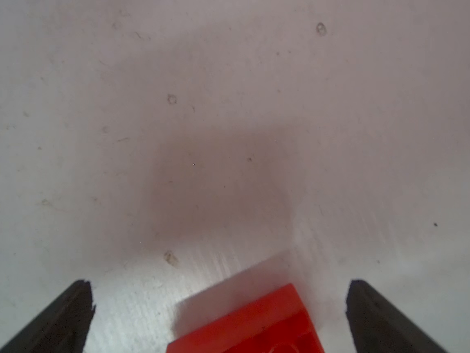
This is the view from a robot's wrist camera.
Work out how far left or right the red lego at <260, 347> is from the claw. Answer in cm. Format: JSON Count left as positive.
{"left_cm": -1.8}
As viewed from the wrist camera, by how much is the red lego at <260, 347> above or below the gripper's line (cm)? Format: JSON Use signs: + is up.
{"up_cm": -3.0}
